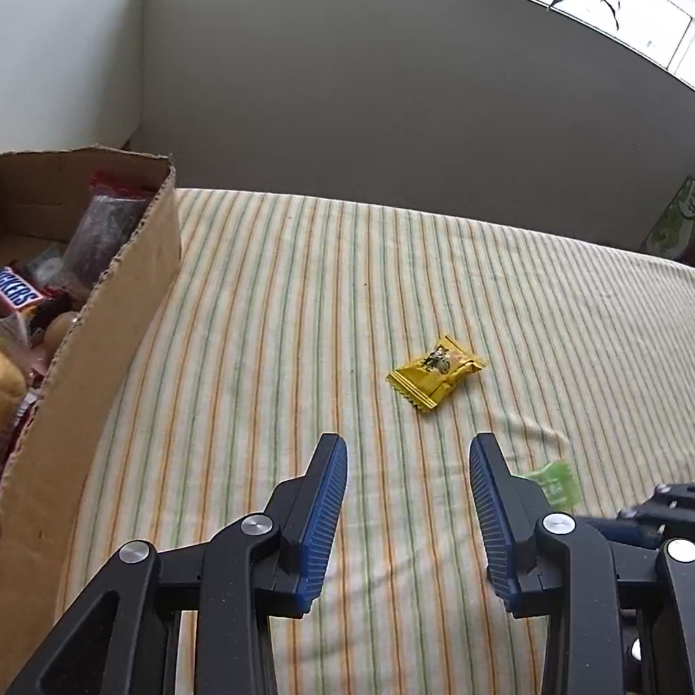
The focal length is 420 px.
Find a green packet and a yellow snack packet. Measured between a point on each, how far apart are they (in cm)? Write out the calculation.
Green packet: at (556, 479), depth ≈ 18.7 cm
Yellow snack packet: at (424, 380), depth ≈ 20.1 cm
Offset in the image plane ≈ 8.1 cm
Depth offset = 20.1 − 18.7 = 1.4 cm
Total distance = √(offset in the image plane² + depth offset²) = √(8.1² + 1.4²) = 8.2 cm
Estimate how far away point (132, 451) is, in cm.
14.1
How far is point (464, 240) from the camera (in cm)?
28.9
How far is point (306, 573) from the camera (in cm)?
7.0
